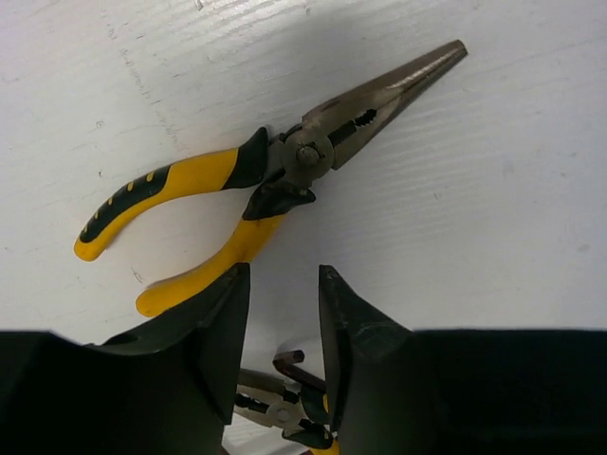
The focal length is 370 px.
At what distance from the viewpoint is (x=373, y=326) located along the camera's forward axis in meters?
0.084

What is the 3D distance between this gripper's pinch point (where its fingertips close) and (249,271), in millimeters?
17

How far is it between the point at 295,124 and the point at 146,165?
0.202 ft

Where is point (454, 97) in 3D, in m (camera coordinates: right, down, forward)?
(0.055, -0.047, 0.129)

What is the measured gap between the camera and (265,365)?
0.665 feet

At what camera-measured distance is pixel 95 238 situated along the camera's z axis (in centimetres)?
15.2

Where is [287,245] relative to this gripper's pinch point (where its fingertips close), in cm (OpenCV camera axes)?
(0.2, -1.1, 1.3)

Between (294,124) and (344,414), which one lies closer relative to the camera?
(344,414)

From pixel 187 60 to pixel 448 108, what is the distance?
92 millimetres

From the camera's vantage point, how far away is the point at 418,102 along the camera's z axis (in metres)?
0.130

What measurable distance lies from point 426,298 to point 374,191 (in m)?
0.061

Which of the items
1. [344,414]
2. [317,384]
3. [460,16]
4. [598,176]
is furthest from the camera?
[317,384]

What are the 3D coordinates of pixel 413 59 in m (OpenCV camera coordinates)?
(0.039, -0.057, 0.123)

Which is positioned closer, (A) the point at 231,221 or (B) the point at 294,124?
(B) the point at 294,124

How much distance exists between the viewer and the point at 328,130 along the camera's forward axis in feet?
0.417

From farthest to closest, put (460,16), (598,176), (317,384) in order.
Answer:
(317,384)
(598,176)
(460,16)

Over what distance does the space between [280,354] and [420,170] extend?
0.117 meters

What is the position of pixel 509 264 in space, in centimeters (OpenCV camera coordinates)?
(9.4, 1.5, 16.2)

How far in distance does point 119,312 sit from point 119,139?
0.300ft

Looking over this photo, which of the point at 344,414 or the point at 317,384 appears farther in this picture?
the point at 317,384

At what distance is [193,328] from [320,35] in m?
0.099

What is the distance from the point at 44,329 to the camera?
0.196 m

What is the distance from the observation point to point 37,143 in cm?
14.4

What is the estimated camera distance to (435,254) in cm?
16.1

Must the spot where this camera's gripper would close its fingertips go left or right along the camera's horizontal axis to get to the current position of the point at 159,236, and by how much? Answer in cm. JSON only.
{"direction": "left", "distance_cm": 5.5}

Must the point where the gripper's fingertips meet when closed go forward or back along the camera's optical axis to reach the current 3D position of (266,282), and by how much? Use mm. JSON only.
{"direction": "forward", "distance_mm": 24}

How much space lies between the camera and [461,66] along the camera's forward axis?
4.87 inches
